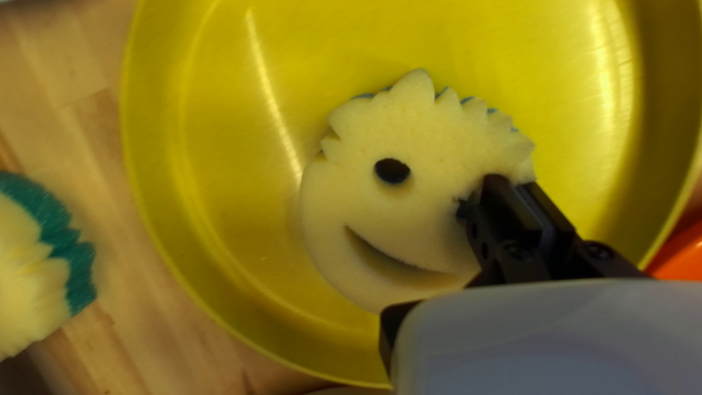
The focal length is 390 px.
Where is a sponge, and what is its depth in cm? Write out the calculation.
Position in the image: (406, 212)
Opposite edges: (343, 294), (460, 99)
Size in pixels = sqrt((460 - 343)^2 + (294 - 99)^2) = 227 px
Physical size ≈ 10.1 cm
Distance from the camera = focal length * physical size / size in pixels = 390 * 10.1 / 227 = 17.4 cm
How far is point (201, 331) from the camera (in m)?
0.241
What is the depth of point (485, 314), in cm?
7.4
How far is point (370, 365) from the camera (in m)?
0.215
